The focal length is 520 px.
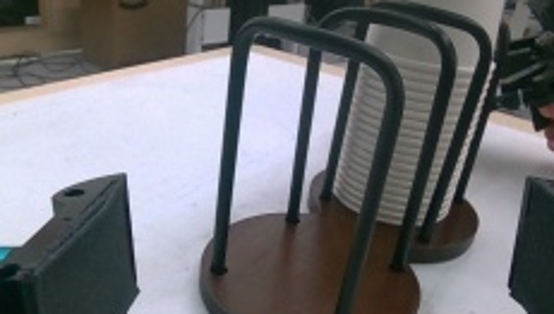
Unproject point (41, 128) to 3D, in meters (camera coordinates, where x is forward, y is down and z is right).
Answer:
(0.400, -0.021, -0.179)

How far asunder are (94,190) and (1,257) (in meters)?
0.02

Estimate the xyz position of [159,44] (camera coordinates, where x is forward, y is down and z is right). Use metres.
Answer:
(2.763, -0.580, -0.610)

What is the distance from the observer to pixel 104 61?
2693 millimetres

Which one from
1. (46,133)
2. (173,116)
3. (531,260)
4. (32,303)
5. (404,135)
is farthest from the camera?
(173,116)

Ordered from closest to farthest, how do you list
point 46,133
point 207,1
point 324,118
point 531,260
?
point 531,260 < point 46,133 < point 324,118 < point 207,1

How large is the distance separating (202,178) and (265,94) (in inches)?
8.10

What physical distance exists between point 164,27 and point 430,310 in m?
2.69

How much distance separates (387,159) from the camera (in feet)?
0.59

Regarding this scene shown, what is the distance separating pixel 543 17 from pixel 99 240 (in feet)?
1.33

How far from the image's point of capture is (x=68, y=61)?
2754 millimetres

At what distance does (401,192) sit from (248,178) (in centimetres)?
11.4

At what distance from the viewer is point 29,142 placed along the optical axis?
374 mm

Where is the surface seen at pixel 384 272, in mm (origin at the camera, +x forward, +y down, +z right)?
(259, 58, 55)

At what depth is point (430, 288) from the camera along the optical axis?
0.27m

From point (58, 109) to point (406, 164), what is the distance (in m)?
0.30

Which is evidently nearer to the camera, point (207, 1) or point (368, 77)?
point (368, 77)

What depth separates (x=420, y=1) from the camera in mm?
262

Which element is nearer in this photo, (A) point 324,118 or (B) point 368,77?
(B) point 368,77

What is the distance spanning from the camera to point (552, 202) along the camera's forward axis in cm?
9.3

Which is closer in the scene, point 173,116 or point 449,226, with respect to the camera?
point 449,226

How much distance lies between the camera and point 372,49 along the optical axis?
6.66 inches

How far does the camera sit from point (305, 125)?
0.27 m
